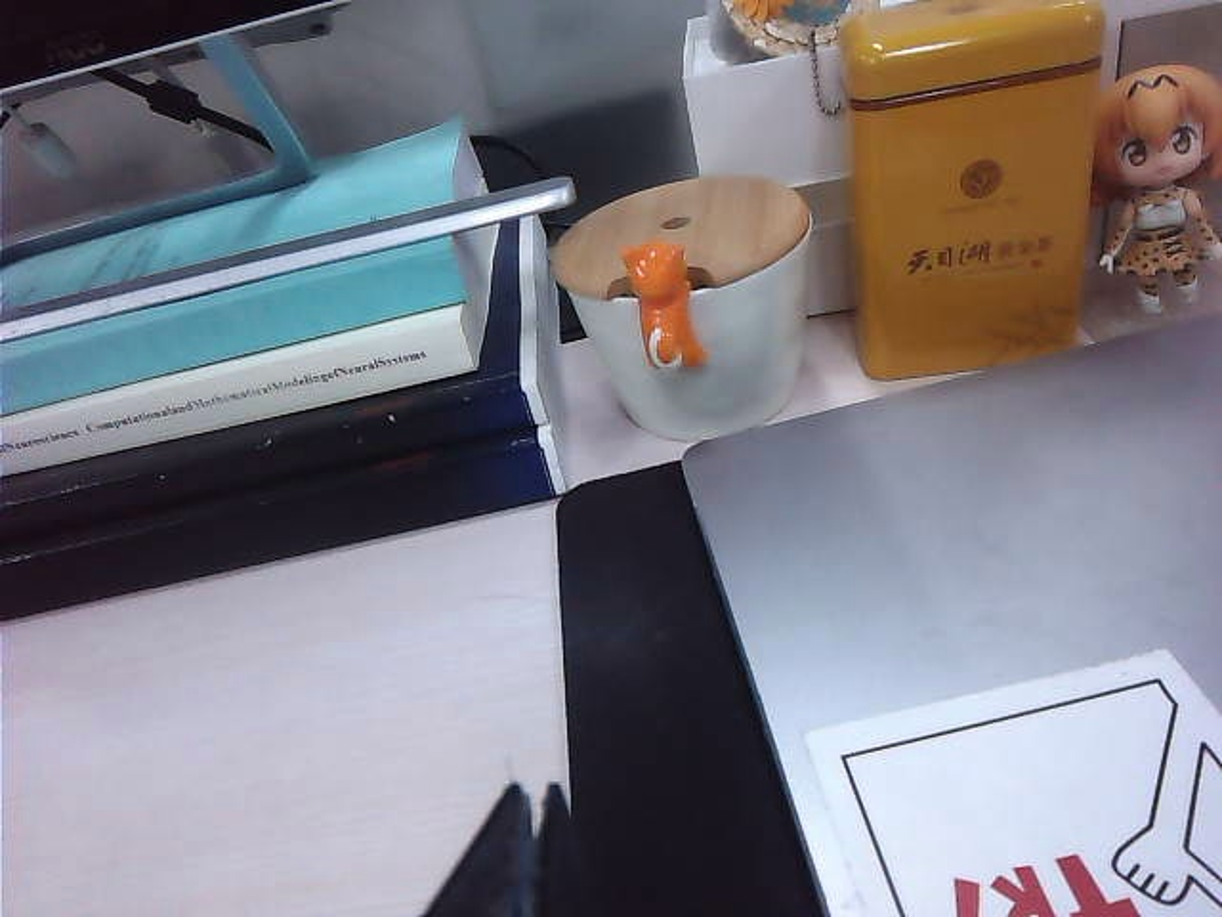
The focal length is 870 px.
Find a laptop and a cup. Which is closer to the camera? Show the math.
Laptop: at (955, 535), depth ≈ 26.0 cm
Cup: at (688, 318), depth ≈ 31.1 cm
Comparison: 26.0 < 31.1
Closer to the camera: laptop
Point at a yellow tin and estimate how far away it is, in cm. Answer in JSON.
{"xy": [969, 182], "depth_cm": 31.9}
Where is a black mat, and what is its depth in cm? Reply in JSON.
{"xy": [650, 707], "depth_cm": 25.6}
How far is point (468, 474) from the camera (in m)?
0.347
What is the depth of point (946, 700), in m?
0.217
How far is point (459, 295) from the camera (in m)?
0.350
